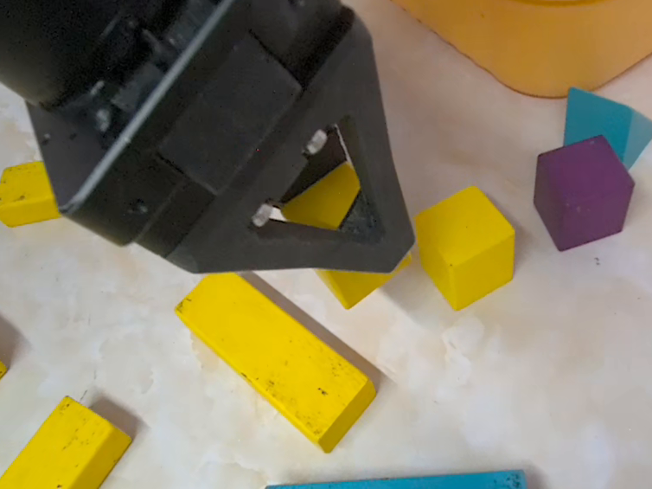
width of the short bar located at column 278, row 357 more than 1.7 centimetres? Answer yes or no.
yes

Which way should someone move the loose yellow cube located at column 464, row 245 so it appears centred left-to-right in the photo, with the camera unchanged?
left

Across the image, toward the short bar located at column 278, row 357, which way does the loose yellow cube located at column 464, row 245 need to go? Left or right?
left

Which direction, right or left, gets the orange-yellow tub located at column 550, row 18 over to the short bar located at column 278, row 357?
left

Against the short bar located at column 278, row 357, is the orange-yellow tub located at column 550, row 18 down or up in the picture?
up

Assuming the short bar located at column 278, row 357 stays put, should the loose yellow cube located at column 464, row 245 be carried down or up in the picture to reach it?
down

